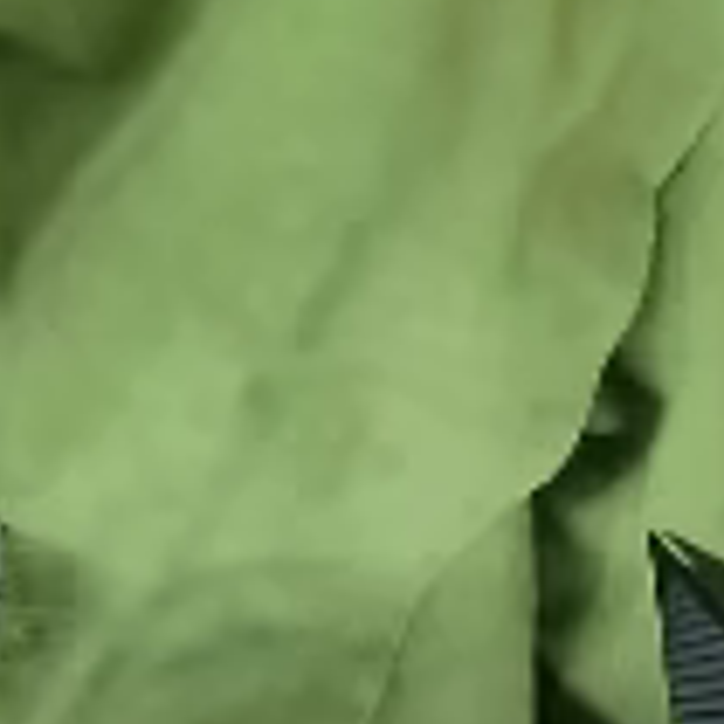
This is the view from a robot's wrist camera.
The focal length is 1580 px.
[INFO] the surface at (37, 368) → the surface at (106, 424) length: 1 centimeter.
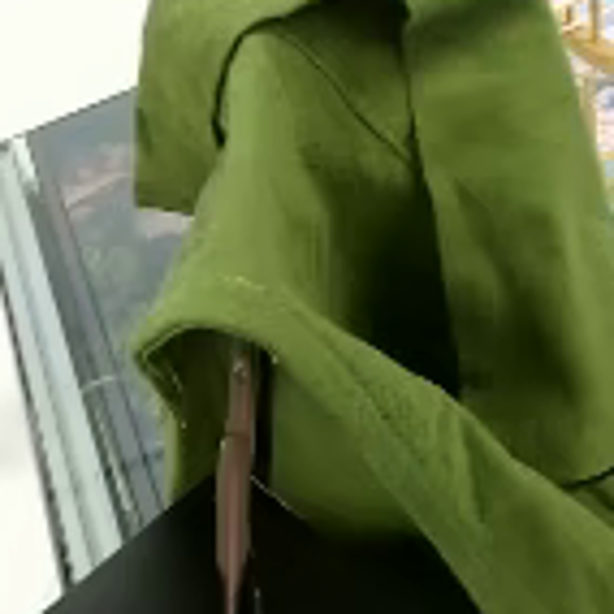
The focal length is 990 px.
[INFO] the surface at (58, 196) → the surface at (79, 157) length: 7 centimeters.
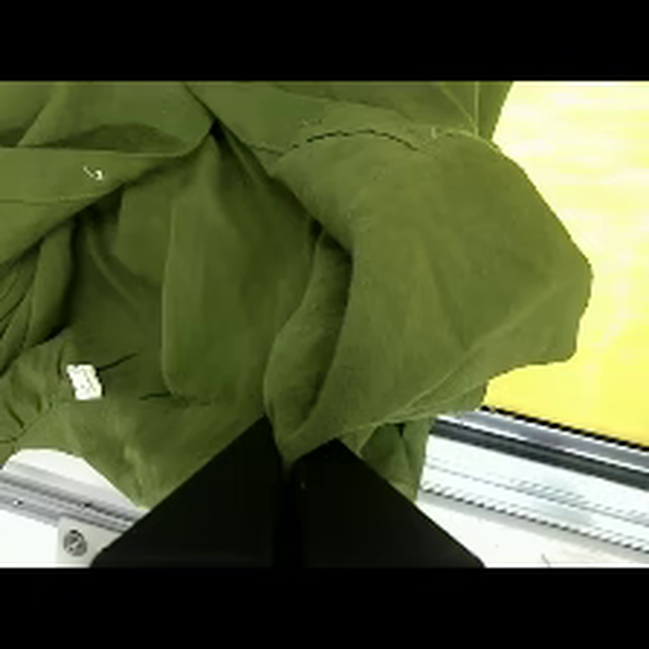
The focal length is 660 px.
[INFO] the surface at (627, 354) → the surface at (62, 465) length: 40 centimeters.
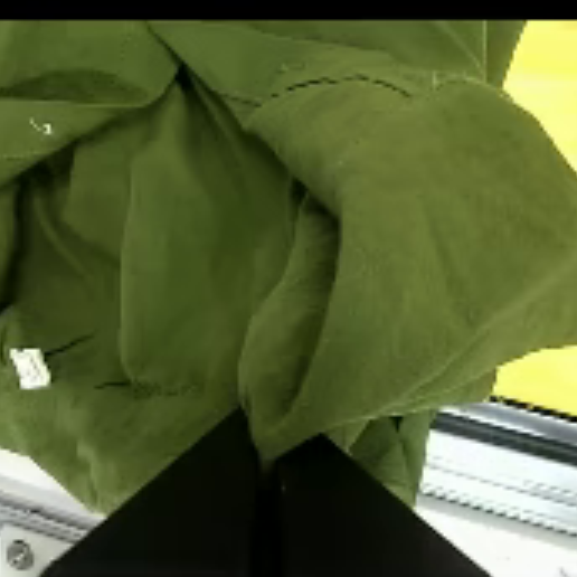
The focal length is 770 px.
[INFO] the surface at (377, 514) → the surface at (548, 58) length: 32 centimeters.
